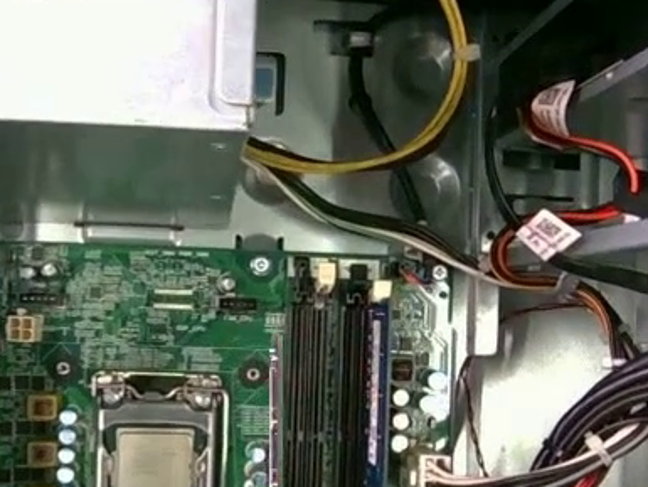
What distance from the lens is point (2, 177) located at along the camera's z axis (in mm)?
175

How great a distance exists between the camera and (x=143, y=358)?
25.5 cm

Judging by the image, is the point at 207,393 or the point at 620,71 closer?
the point at 620,71

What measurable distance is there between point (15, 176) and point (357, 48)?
0.541 feet

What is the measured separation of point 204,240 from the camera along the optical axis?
0.893ft

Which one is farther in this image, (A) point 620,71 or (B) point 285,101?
(B) point 285,101

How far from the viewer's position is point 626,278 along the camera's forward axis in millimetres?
221

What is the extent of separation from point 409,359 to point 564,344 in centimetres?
7.9

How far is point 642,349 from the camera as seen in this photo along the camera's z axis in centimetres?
24.9

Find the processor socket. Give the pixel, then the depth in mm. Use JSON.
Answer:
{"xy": [155, 467], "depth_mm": 245}

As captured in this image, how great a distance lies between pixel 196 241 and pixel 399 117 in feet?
0.333

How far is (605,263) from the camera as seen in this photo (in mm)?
220

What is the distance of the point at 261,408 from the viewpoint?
0.261 meters

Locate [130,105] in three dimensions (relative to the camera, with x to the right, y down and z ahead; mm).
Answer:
(-36, -26, 124)

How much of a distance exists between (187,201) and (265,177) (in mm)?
73

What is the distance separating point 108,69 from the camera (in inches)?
4.89

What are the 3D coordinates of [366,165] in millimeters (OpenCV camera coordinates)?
(14, -27, 241)

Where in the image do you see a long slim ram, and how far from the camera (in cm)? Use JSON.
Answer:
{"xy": [376, 437], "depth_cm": 24.8}

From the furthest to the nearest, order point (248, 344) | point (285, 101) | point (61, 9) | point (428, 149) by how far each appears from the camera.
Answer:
point (285, 101)
point (248, 344)
point (428, 149)
point (61, 9)
